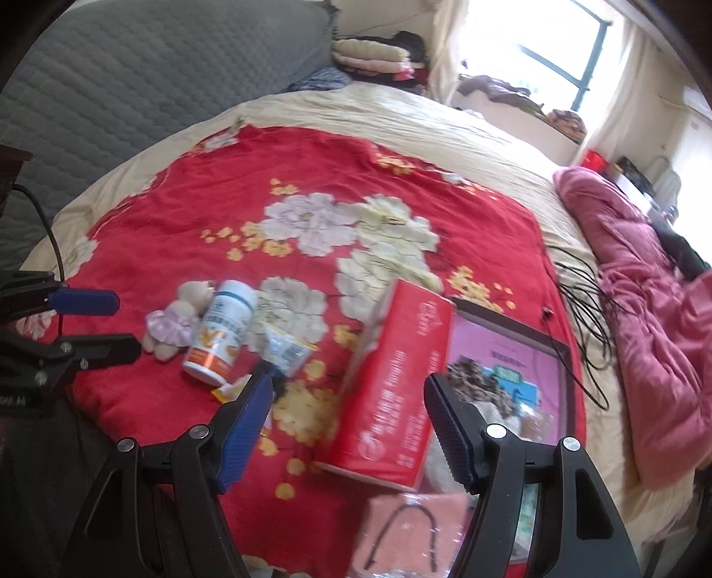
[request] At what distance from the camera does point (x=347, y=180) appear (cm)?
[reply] 50 cm
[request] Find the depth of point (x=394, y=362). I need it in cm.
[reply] 21 cm
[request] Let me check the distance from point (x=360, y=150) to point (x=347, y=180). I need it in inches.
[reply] 5 in
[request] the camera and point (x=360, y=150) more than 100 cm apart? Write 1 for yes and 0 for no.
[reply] 0
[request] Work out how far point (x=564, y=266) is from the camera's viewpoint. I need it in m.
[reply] 0.49 m
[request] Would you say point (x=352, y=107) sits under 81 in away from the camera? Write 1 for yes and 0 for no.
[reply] 1
